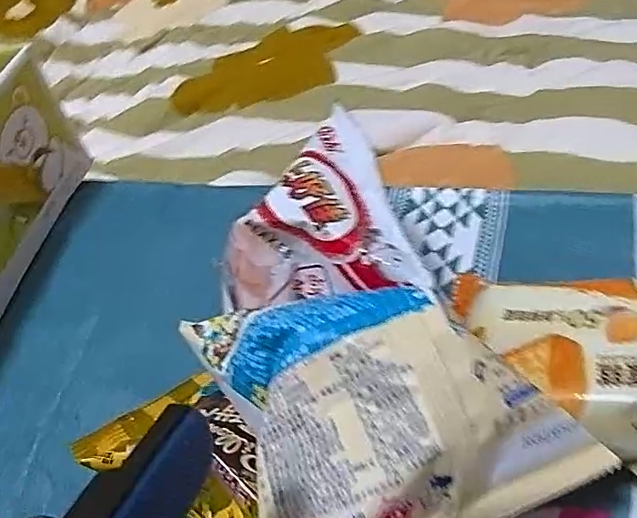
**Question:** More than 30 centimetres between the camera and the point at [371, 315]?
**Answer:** no

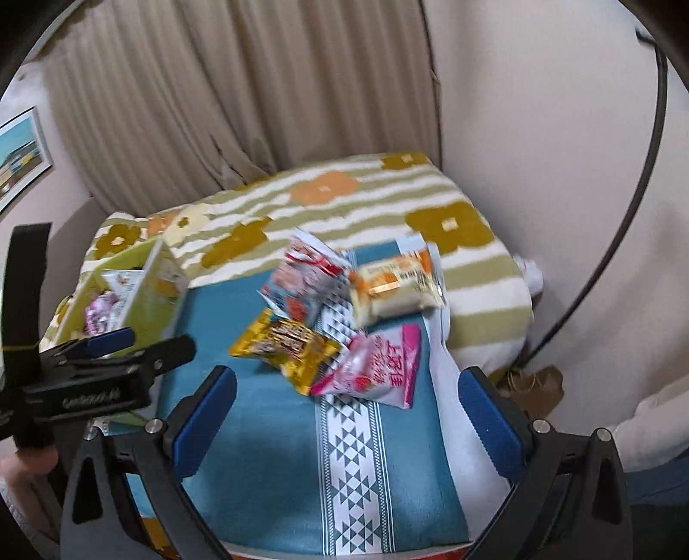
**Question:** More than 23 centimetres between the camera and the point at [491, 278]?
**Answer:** yes

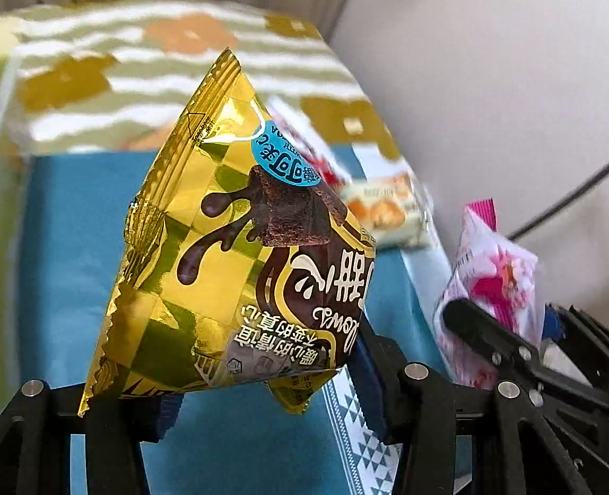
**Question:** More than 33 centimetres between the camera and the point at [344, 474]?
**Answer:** no

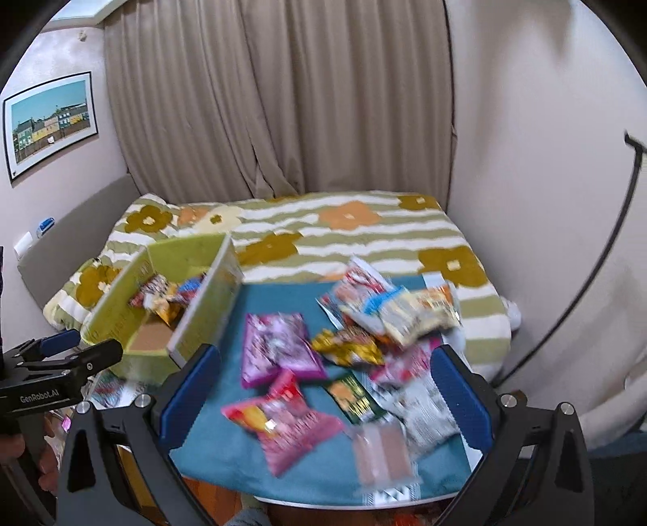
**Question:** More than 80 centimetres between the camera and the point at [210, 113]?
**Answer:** yes

